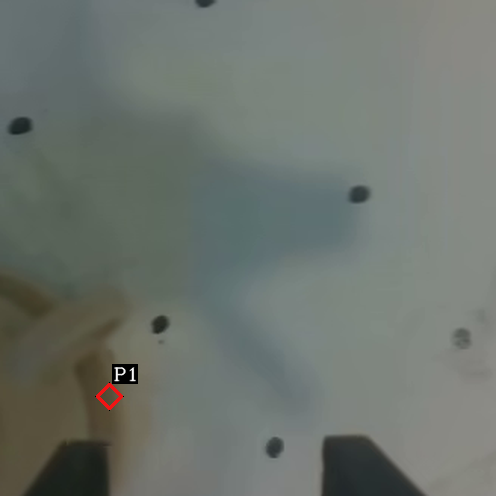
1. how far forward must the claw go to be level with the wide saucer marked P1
13.2 cm
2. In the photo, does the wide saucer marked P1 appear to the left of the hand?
Yes
